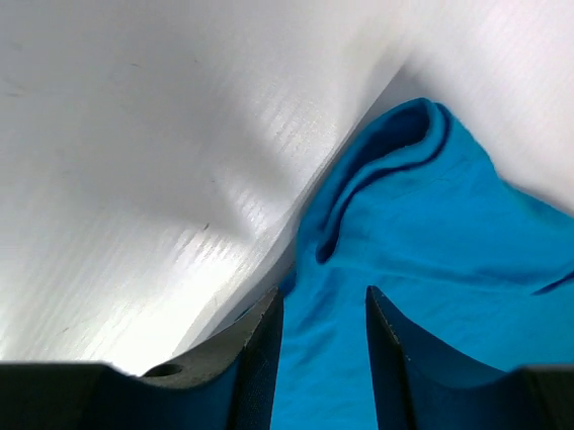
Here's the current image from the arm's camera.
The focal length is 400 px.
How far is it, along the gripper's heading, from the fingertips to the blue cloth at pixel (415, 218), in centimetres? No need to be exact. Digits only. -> 4
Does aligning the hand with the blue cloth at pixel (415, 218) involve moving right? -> yes
